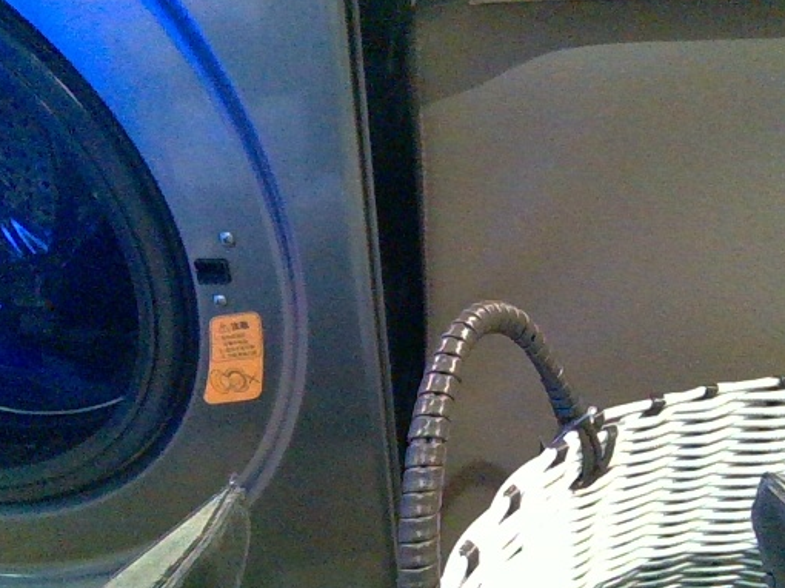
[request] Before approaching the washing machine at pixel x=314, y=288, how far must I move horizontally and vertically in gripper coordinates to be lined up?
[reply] To center the washing machine at pixel x=314, y=288 on the tool axis, the gripper moves 3.0 in left and 2.7 in down.
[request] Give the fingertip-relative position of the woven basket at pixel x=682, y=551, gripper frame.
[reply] 5.3 in right, 8.1 in down and 6.9 in forward in the gripper frame.
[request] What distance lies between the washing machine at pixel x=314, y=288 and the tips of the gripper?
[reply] About 10.1 in straight-line.
